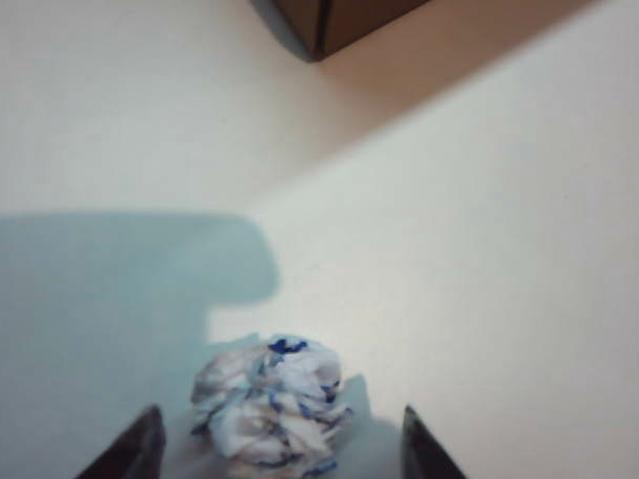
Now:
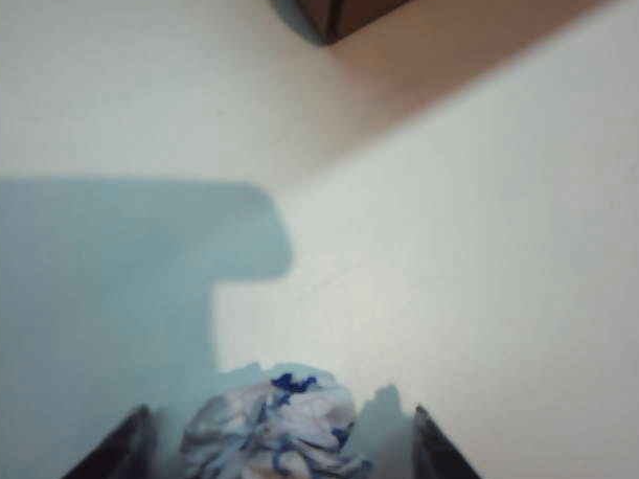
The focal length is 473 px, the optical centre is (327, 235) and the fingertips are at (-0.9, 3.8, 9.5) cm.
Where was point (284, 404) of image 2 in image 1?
[279, 362]
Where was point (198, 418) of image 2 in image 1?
[206, 370]
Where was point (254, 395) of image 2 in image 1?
[254, 354]
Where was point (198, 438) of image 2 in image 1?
[206, 387]
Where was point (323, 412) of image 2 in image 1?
[313, 368]
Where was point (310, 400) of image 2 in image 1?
[301, 357]
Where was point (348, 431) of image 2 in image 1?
[334, 390]
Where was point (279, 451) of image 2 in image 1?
[274, 394]
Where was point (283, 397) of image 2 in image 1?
[279, 358]
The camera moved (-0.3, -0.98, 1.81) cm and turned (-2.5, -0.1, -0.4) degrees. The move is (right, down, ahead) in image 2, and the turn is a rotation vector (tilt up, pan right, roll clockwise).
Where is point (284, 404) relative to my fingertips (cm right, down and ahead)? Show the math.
Same point in image 1: (279, 362)
Lens distortion: small
Corrected for the turn = (279, 362) rotated by (2.5, 0.1, 0.4) degrees = (280, 340)
Shift in y = 340 - 404 = -64 px
Pixels from centre = 340 - 235 = 105 px
Depth = (focal length * move down - pixels from centre * move ahead) / shift = (473 * (-0.98) - 105 * 1.81) / (-64) = (-463.54 - 190.05) / (-64) = -653.59 / (-64) = 10.2 cm
Right of the camera = (x - centre x) * depth / focal length = (284 - 327) * 10.2 / 473 = -0.9 cm
Down from the camera = (y - centre y) * depth / focal length = (404 - 235) * 10.2 / 473 = 3.6 cm
Offset = (right, down, depth) - fingertips = (-0.9, 3.6, 10.2) - (-0.9, 3.8, 9.5) = (0.0, -0.2, 0.7) cm
Between the fingers? maybe
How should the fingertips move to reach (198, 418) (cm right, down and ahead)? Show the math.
Same point in image 1: (206, 370)
Lens distortion: small
Corrected for the turn = (206, 370) rotated by (2.5, 0.1, 0.4) degrees = (207, 347)
Shift in y = 347 - 418 = -71 px
Pixels from centre = 347 - 235 = 112 px
Depth = (focal length * move down - pixels from centre * move ahead) / shift = (473 * (-0.98) - 112 * 1.81) / (-71) = (-463.54 - 202.72) / (-71) = -666.26 / (-71) = 9.4 cm
Right of the camera = (x - centre x) * depth / focal length = (198 - 327) * 9.4 / 473 = -2.6 cm
Down from the camera = (y - centre y) * depth / focal length = (418 - 235) * 9.4 / 473 = 3.6 cm
Offset = (right, down, depth) - fingertips = (-2.6, 3.6, 9.4) - (-0.9, 3.8, 9.5) = (-1.7, -0.2, -0.1) cm
Between the fingers? yes
